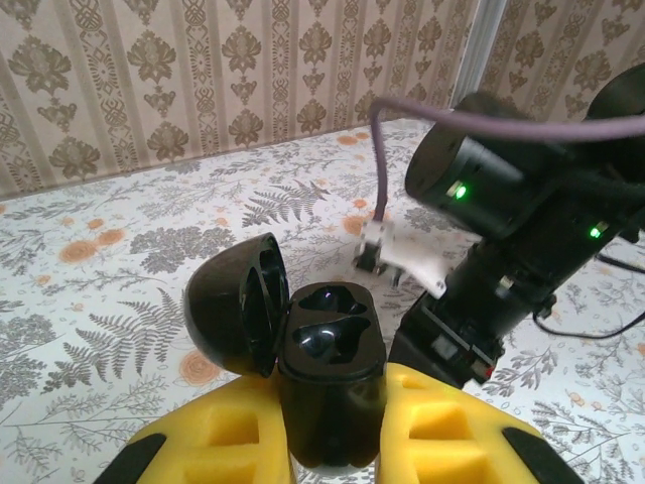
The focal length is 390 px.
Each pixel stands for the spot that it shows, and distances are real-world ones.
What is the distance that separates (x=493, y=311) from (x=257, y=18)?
0.593m

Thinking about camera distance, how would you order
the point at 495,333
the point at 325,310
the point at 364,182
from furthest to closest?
1. the point at 364,182
2. the point at 495,333
3. the point at 325,310

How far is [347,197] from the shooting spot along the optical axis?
2.051 feet

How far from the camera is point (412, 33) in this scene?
0.806 metres

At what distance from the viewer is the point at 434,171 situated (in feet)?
0.715

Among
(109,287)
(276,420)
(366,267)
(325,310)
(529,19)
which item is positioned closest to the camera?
(276,420)

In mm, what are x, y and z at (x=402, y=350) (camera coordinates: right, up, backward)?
(55, -77, -281)

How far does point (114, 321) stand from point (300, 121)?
1.725ft

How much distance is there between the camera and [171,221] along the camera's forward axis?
1.789 feet

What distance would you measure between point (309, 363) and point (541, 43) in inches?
37.52

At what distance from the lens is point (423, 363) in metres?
0.273

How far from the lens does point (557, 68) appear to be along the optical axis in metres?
0.782

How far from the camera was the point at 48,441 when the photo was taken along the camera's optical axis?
0.321m

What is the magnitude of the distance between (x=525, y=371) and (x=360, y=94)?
0.628 m

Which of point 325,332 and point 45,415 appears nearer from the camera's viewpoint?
point 325,332

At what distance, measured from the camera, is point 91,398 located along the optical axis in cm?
34.9

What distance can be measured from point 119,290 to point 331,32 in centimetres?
56.6

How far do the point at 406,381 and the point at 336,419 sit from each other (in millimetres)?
20

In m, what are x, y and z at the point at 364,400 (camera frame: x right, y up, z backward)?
(0.007, -0.027, -0.067)

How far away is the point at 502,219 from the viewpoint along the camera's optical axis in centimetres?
22.1

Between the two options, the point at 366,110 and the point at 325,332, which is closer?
the point at 325,332

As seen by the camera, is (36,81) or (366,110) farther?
(366,110)

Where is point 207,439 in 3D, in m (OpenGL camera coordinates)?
(-0.021, -0.034, -0.068)
